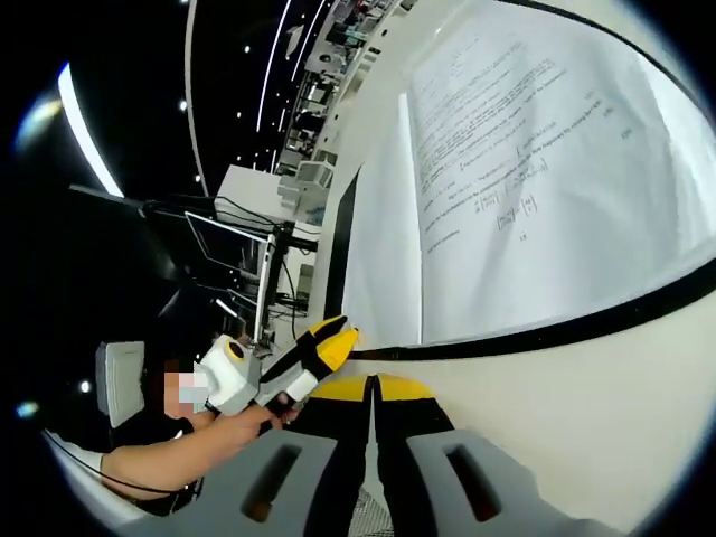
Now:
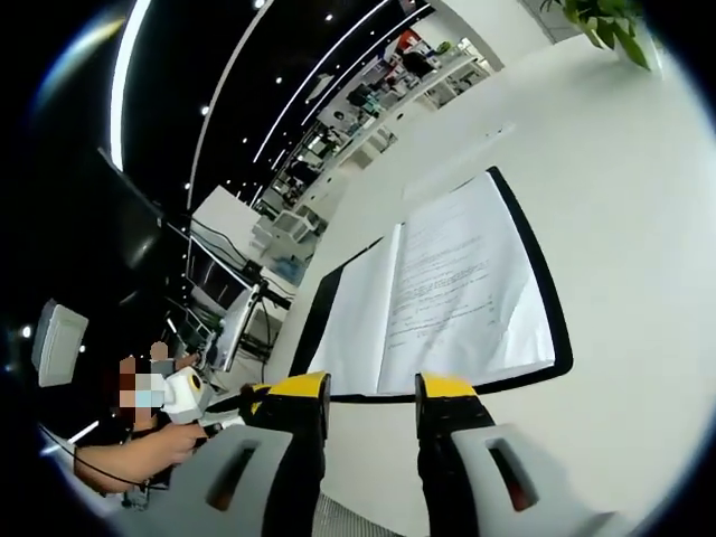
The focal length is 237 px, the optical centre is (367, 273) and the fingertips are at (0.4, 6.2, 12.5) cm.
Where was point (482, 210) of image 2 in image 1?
[503, 22]
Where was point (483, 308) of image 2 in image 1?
[589, 116]
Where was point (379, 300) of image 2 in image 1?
[399, 179]
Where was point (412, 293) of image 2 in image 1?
[444, 148]
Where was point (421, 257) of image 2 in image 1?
[441, 103]
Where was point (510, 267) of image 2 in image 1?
[596, 47]
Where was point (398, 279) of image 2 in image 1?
[418, 142]
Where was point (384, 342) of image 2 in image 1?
[419, 244]
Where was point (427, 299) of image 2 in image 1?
[474, 144]
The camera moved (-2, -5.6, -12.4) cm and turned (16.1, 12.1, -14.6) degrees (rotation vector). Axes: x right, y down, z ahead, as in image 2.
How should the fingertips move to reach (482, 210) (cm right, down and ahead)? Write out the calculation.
In image 1: (503, 22)
Lens distortion: too large to triangulate
Depth by eye ≈ 27.8 cm
Right of the camera ≈ 15.2 cm
Down from the camera ≈ -8.2 cm
From the fingertips = (right, down, depth) − fingertips = (15.2, -8.2, 27.8) − (0.4, 6.2, 12.5) = (14.8, -14.4, 15.3) cm
If I closed now, would that point be between the fingertips? no
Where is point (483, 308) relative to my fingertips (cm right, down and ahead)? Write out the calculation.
In image 1: (589, 116)
Lens distortion: too large to triangulate
Depth by eye ≈ 19.9 cm
Right of the camera ≈ 10.8 cm
Down from the camera ≈ 3.3 cm
From the fingertips = (right, down, depth) − fingertips = (10.8, 3.3, 19.9) − (0.4, 6.2, 12.5) = (10.4, -2.9, 7.4) cm
If I closed now, would that point be between the fingertips? no
